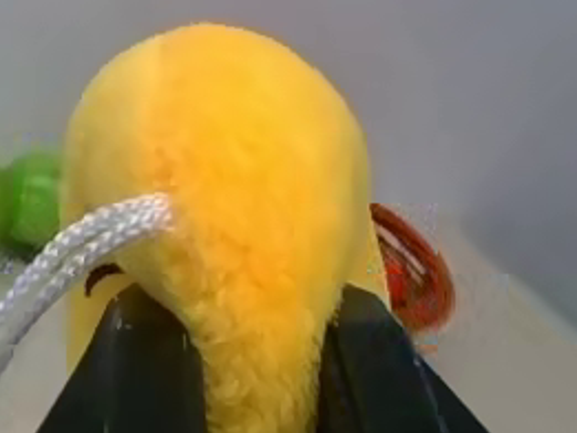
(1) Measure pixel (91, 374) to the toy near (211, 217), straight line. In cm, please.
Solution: 1.7 cm.
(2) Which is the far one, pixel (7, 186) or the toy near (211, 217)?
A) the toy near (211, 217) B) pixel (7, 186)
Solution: B
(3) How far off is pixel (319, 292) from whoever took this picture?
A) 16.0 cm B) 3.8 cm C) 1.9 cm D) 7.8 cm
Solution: D
